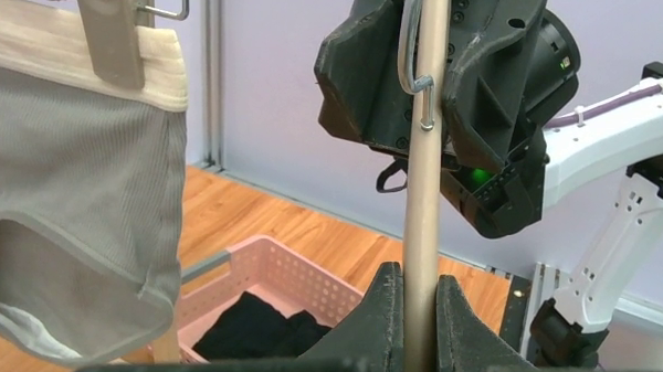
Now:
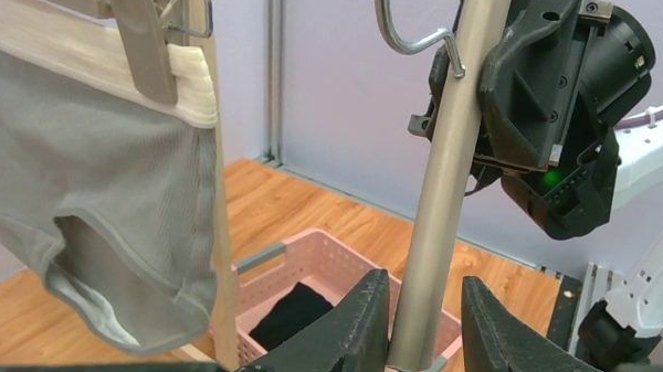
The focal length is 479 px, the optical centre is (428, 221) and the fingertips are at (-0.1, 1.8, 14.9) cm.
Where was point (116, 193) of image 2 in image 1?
[59, 190]
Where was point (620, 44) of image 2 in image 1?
[547, 45]
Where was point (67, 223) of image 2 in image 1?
out of view
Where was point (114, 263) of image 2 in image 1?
[49, 270]
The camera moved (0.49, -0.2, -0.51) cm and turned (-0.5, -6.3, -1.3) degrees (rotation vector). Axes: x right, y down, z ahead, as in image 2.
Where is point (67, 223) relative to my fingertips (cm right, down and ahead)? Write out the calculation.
Same point in image 1: out of view, so can't triangulate
Depth ≈ 27.8 cm
Right of the camera ≈ -21.2 cm
Down from the camera ≈ 0.1 cm
Offset = (right, down, depth) - fingertips = (-21.2, 0.1, 27.8) - (-0.1, 1.8, 14.9) = (-21.1, -1.7, 12.9) cm
Is that point where the fingertips would close? no
